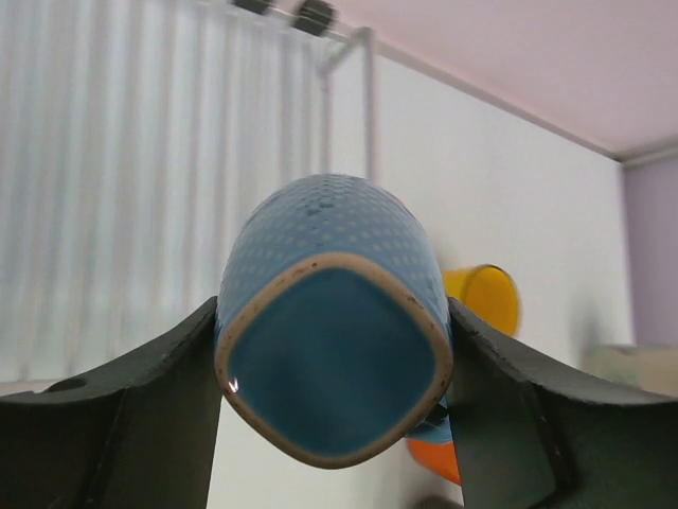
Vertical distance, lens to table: 14.0 inches
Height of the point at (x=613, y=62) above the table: 5.1 inches
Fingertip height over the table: 9.0 inches
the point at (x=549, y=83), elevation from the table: 2.4 inches
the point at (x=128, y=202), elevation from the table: 0.0 inches
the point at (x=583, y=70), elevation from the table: 4.0 inches
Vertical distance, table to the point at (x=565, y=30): 5.1 inches
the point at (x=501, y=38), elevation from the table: 3.3 inches
